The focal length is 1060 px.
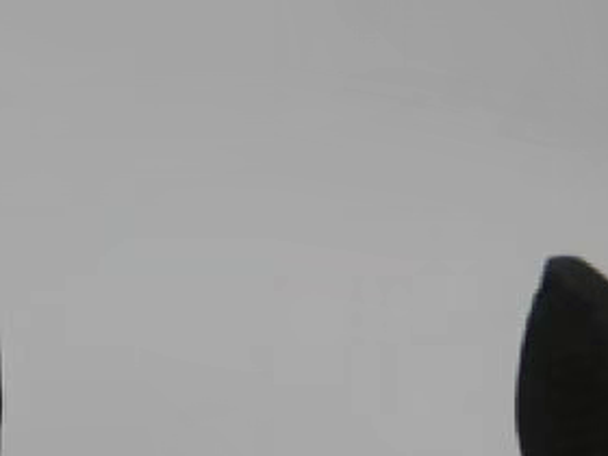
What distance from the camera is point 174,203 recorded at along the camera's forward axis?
381 millimetres

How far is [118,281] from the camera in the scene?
36.2cm

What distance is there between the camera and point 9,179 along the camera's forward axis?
37.6cm

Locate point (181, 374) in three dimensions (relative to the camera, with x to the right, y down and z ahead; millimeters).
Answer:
(-40, 47, 349)

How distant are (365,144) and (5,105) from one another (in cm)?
13.6

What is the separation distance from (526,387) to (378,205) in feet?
0.887

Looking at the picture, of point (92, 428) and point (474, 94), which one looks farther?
point (474, 94)

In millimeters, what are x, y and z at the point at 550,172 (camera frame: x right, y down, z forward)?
(94, -21, 411)

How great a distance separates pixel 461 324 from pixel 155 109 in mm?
138

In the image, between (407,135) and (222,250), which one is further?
(407,135)

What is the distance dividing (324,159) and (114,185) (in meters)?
0.079

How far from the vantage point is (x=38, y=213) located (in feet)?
1.213

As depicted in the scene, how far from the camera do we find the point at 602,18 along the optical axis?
1.497ft

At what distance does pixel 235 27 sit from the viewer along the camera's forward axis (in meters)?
0.426

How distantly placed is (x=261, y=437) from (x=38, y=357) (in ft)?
0.249

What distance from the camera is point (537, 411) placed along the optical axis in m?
0.120

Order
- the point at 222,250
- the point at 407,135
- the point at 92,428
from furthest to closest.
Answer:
the point at 407,135 → the point at 222,250 → the point at 92,428

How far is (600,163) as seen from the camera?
0.416 metres

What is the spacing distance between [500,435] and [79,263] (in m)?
0.150

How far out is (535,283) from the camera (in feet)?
1.264

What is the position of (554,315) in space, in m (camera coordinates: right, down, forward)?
(0.026, 0.009, 0.113)

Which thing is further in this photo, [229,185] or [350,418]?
[229,185]

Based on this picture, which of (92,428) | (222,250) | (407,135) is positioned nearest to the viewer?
(92,428)
